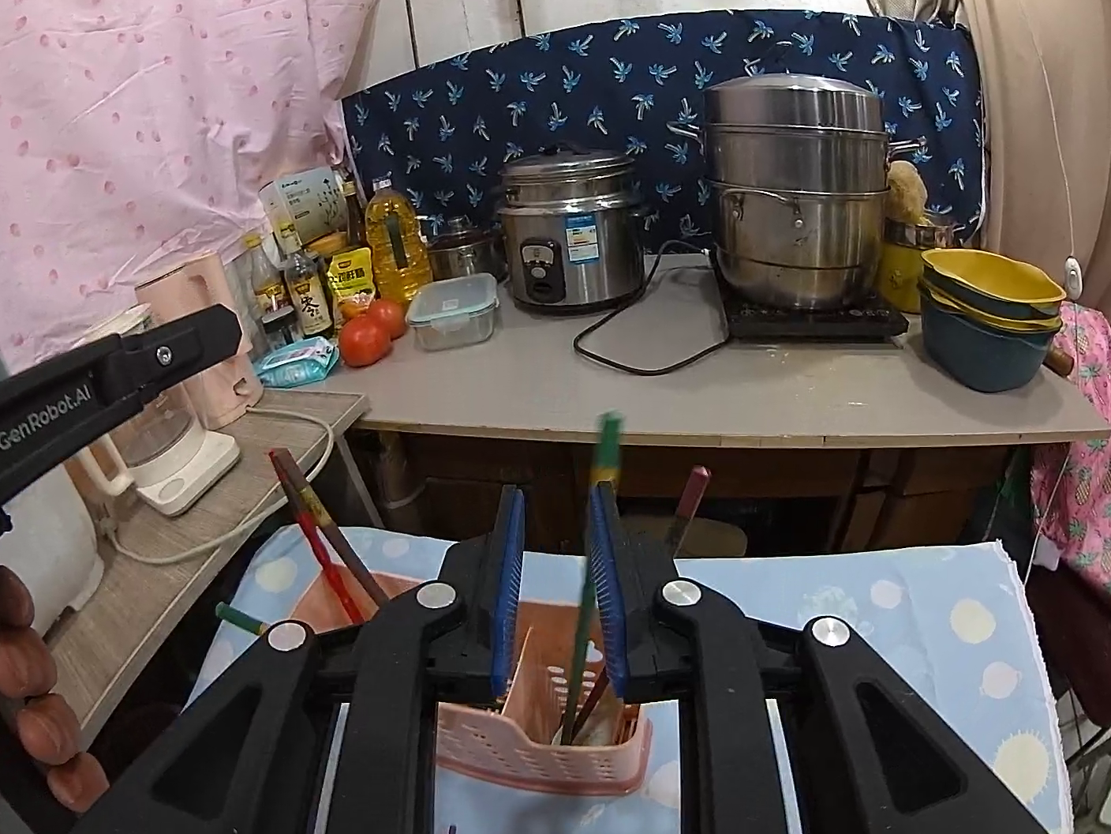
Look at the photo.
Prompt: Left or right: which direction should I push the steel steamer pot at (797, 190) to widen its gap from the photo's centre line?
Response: right

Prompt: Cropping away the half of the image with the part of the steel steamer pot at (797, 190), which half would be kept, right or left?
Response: left

